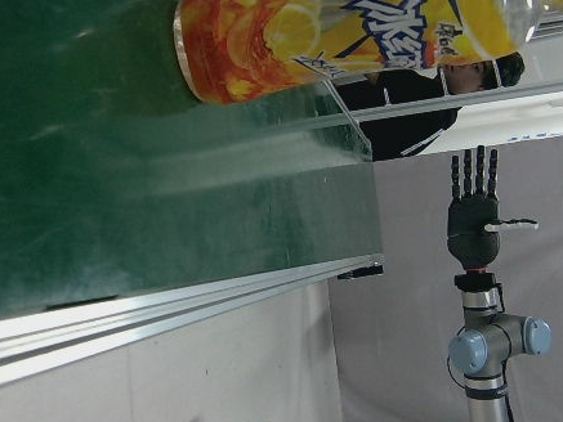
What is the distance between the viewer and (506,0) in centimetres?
28.4

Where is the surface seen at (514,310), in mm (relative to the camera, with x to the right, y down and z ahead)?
(642, 274, 1636)

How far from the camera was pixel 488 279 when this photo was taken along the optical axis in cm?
128.5

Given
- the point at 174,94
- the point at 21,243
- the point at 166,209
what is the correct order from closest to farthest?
the point at 21,243, the point at 166,209, the point at 174,94

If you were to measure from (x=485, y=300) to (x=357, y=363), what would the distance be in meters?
0.581

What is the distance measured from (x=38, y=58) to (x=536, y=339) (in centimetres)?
122.1

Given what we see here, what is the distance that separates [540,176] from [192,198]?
152.2cm

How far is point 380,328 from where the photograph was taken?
68.31 inches

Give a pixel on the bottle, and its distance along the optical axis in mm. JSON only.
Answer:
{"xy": [371, 9], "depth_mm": 298}

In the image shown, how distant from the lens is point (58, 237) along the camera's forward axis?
198 millimetres

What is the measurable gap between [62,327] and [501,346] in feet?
3.734

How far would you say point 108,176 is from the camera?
23.3 centimetres

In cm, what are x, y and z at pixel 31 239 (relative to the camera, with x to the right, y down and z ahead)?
(-7.7, 0.9, 18.5)

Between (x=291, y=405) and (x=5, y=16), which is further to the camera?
(x=291, y=405)

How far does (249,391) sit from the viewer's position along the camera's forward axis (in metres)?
0.987

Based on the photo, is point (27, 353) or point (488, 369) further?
point (488, 369)

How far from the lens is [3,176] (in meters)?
0.175

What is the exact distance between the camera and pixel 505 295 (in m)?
1.644
